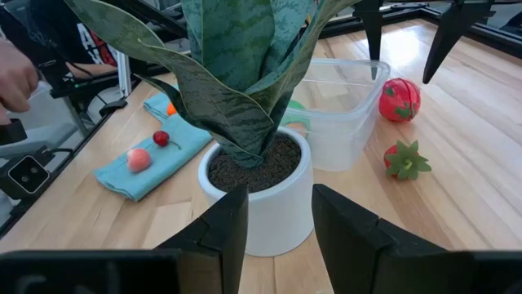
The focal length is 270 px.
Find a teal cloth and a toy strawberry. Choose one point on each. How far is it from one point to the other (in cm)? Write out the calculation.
Teal cloth: at (133, 184), depth: about 33.8 cm
Toy strawberry: at (400, 101), depth: about 31.8 cm
Offset across the image: about 34.5 cm
Depth offset = 33.8 - 31.8 = 2.0 cm
Straight-line distance = sqrt(offset across the image^2 + depth offset^2) = sqrt(34.5^2 + 2.0^2) = 34.6 cm
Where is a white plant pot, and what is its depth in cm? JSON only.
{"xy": [280, 204], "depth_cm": 19.2}
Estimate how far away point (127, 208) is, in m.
0.32
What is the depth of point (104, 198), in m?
0.34
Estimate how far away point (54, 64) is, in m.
0.71
